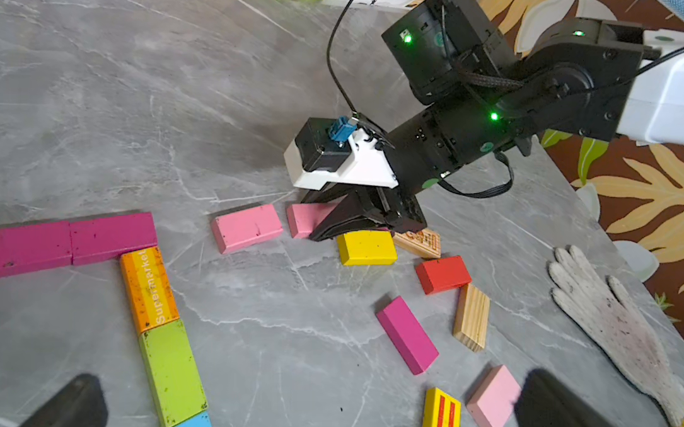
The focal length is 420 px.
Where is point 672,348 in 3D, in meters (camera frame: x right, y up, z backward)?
(0.450, -0.167, -0.647)

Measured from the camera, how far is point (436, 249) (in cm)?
49.3

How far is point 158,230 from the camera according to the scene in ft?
1.158

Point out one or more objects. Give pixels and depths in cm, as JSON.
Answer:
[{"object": "red block", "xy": [442, 274], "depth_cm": 47.7}, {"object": "magenta block", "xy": [408, 334], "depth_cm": 41.7}, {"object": "wood block", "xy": [471, 315], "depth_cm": 47.2}]

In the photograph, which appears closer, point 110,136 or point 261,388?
point 261,388

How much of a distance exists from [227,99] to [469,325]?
0.343 meters

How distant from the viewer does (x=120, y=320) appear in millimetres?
310

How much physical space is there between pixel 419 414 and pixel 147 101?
0.376m

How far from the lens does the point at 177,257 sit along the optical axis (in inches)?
13.85

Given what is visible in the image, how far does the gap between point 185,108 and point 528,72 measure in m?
0.321

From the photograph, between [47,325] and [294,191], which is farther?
[294,191]

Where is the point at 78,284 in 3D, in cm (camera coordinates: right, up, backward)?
(-19.4, -4.8, -30.5)

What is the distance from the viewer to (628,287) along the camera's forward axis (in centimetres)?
67.1

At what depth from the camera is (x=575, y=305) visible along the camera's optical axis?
1.917 feet

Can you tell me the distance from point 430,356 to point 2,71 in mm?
457

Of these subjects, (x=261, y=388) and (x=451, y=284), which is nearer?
(x=261, y=388)

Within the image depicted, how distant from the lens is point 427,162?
14.02 inches

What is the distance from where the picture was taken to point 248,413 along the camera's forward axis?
0.329 meters
